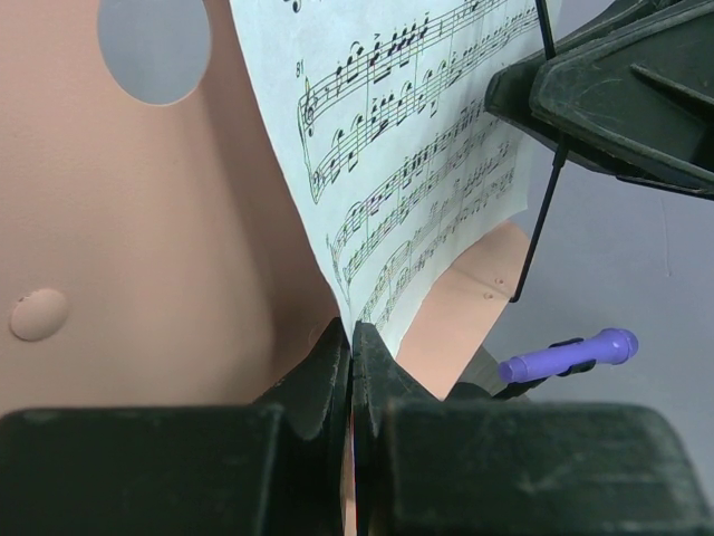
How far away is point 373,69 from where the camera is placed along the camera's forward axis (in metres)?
0.117

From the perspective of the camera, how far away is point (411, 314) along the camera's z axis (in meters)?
0.219

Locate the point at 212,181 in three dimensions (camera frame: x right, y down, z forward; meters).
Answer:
(-0.029, -0.018, 0.098)

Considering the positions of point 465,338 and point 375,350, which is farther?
point 465,338

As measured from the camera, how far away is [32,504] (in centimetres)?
3.0

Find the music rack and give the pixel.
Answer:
(109, 223)

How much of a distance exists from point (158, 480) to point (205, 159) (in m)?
0.075

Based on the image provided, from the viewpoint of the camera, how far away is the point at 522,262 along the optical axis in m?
0.262

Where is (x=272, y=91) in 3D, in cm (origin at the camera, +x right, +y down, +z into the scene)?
(-1.5, -3.2, 8.6)

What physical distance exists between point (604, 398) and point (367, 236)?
2.517 ft

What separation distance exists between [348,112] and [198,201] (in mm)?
42

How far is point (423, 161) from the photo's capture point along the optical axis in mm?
168

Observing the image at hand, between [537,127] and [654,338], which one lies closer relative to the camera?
[537,127]

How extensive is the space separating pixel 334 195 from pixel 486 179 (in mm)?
140

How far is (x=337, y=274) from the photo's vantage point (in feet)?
0.415

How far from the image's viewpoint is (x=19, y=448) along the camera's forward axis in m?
0.032

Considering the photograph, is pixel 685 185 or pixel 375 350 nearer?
pixel 375 350

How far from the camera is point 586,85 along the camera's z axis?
146mm
